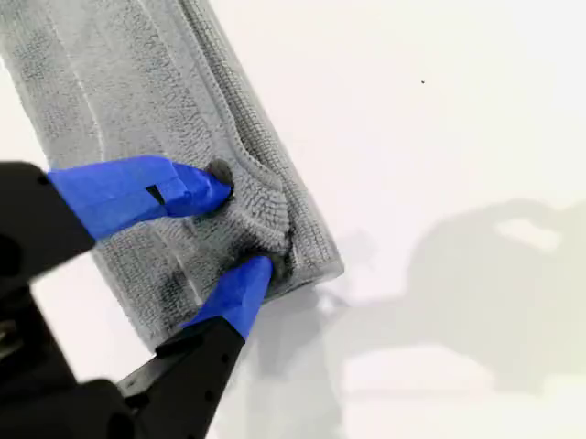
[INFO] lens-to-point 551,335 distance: 123 millimetres.
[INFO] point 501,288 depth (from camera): 127 millimetres.
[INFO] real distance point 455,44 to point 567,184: 50 millimetres.
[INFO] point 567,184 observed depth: 114 millimetres.
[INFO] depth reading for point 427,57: 124 millimetres.
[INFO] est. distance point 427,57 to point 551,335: 91 millimetres.
